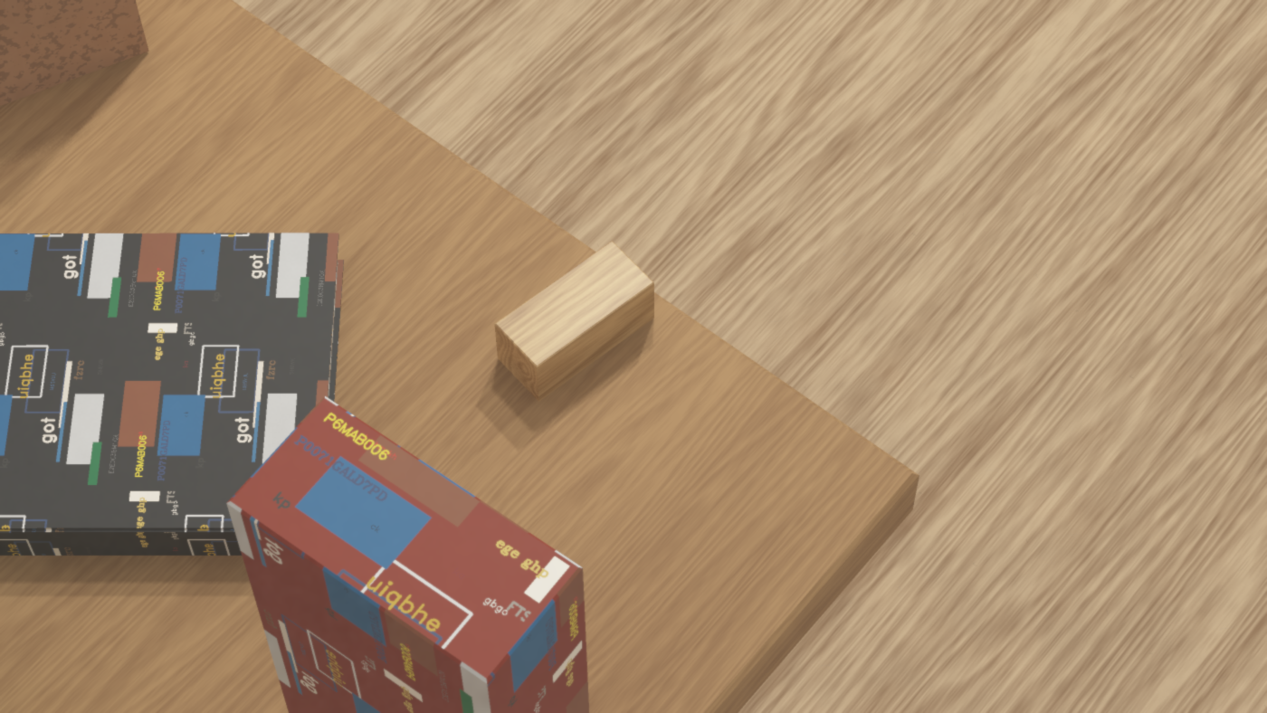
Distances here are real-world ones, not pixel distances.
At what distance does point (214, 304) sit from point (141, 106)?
10.8 centimetres

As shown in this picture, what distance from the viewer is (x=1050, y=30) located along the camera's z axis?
1.999 metres

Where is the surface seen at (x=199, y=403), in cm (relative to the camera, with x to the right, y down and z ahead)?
(-14.9, 1.6, 89.5)

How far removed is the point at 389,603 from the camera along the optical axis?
0.686 m

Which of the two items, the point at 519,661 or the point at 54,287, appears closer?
the point at 519,661

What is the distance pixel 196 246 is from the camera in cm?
92.8

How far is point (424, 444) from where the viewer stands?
0.907 m

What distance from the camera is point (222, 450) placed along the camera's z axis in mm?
885

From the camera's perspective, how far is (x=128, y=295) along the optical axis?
0.917 metres

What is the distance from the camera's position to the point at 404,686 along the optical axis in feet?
2.371

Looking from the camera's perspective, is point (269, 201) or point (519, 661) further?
point (269, 201)

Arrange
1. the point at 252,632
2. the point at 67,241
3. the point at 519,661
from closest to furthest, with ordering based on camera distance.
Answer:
1. the point at 519,661
2. the point at 252,632
3. the point at 67,241

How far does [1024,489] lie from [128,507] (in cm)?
102.1

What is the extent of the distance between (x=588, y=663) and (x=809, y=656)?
0.883m

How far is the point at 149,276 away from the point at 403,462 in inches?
9.71

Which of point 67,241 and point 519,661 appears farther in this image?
point 67,241

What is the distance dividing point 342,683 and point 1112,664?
105.4 centimetres

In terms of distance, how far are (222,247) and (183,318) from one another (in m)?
0.031

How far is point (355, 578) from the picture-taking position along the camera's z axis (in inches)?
27.14

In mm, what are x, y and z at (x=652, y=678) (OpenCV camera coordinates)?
(6, 106, 862)

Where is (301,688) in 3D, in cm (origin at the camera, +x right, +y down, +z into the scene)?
(-10.1, 10.1, 79.3)

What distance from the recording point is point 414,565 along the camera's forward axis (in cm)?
69.1

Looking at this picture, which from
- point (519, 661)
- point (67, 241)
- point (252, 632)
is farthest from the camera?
point (67, 241)
